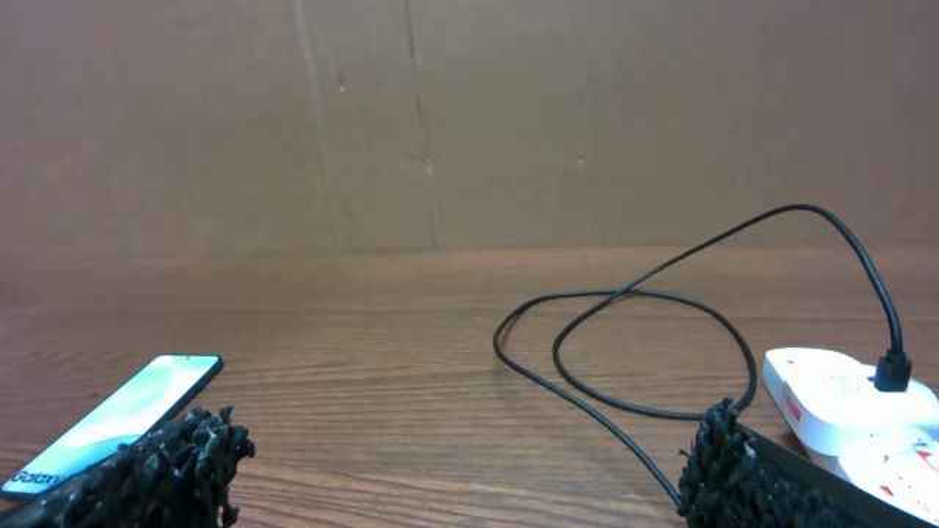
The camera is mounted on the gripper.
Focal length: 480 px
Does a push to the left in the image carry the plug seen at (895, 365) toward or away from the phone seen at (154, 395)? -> toward
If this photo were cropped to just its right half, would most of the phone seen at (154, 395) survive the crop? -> no
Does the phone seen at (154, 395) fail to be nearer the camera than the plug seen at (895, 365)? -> yes
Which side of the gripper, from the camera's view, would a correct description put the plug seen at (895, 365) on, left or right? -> right
